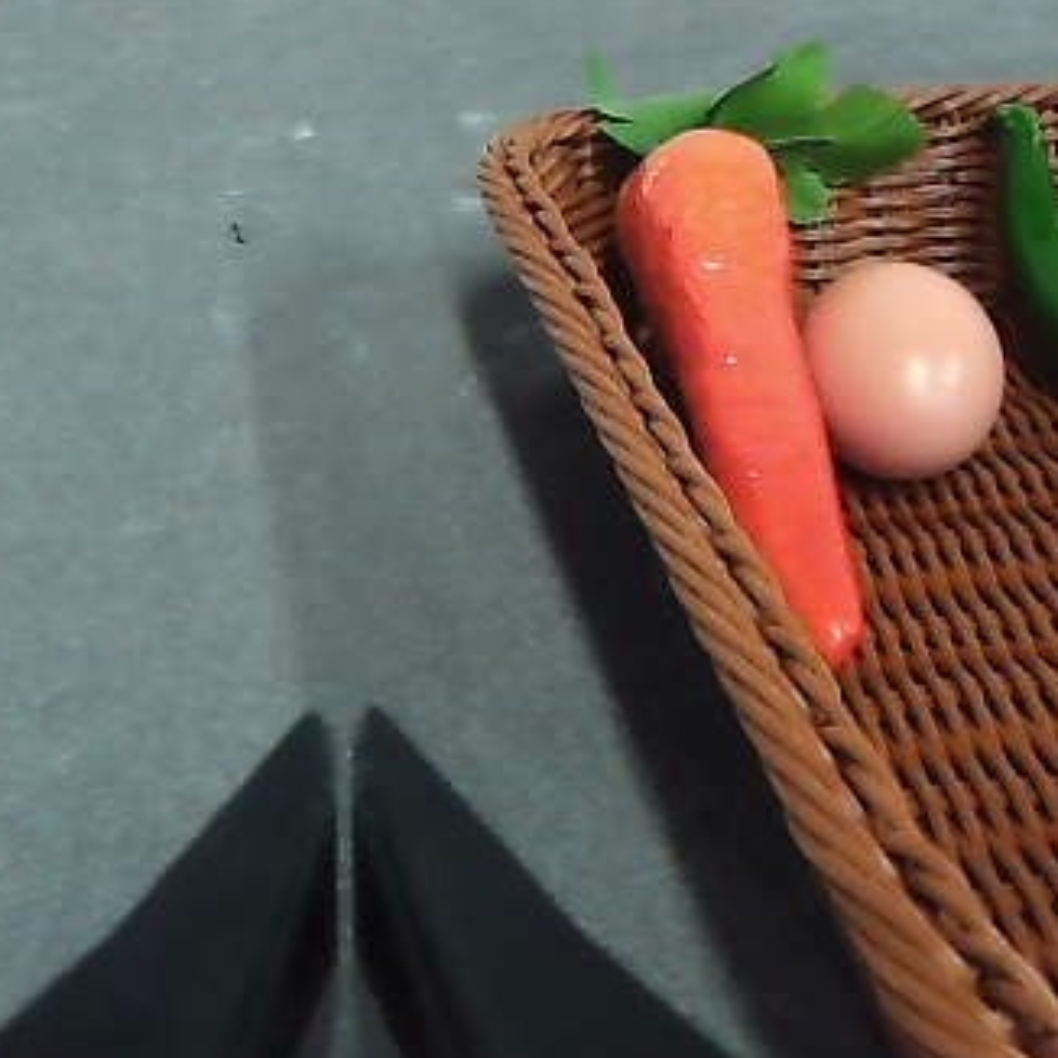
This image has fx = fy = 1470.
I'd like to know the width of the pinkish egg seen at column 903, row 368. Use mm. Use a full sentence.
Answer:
The real-world width of the pinkish egg seen at column 903, row 368 is close to 41 millimeters.
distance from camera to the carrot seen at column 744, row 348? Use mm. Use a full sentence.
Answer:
The distance between the lens and the carrot seen at column 744, row 348 is 318 millimeters.
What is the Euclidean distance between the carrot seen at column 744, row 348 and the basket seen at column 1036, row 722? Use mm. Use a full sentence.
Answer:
Taking depth into account, the carrot seen at column 744, row 348 and the basket seen at column 1036, row 722 are 93 millimeters apart.
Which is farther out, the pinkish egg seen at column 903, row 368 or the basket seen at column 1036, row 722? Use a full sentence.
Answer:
For the pinkish egg seen at column 903, row 368 versus the basket seen at column 1036, row 722, the deeper object is the pinkish egg.
